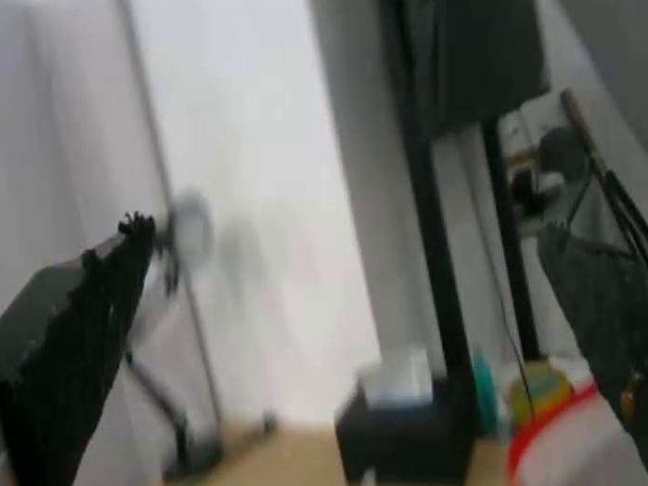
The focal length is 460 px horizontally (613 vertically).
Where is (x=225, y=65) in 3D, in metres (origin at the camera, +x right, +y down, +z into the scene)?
(-0.223, -0.299, 1.007)

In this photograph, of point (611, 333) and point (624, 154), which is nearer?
point (611, 333)

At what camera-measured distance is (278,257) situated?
101.0 cm

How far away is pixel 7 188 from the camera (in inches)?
45.73

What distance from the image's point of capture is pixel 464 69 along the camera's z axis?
0.859m

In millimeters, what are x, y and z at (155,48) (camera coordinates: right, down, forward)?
(-433, -375, 1146)

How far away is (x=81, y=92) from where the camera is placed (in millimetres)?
1271

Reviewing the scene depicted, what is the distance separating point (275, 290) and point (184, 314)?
0.301m

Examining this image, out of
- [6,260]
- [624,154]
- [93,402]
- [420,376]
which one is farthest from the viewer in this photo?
[624,154]

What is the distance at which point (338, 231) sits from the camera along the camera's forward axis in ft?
2.979

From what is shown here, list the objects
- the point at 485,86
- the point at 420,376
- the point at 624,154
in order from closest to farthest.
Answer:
1. the point at 420,376
2. the point at 485,86
3. the point at 624,154

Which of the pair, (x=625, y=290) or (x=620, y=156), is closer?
(x=625, y=290)

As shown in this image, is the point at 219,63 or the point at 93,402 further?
the point at 219,63

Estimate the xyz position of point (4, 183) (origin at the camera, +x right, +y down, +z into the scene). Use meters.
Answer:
(-0.840, -0.118, 1.153)

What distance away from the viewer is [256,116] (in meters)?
0.984

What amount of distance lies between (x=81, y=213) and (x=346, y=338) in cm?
89.9

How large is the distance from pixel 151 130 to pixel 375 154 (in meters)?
0.614

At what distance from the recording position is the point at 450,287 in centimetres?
89.4

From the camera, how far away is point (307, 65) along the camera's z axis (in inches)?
34.59

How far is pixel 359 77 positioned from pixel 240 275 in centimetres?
44.5

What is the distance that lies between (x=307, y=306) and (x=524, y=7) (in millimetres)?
780

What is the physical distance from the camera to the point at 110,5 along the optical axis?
1.153 m
